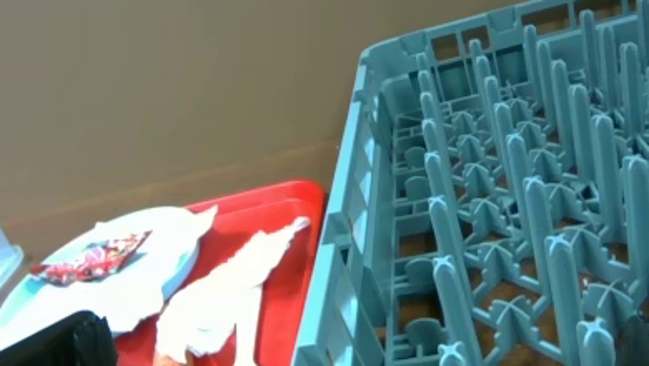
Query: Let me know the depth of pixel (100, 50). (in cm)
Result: 61.4 centimeters
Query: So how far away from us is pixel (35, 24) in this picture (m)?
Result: 0.608 meters
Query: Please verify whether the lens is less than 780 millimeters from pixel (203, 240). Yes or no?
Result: yes
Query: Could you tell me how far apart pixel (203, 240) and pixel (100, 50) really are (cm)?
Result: 26.0 centimeters
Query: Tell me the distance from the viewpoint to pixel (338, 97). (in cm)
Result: 60.7 centimeters
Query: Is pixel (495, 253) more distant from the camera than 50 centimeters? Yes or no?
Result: no
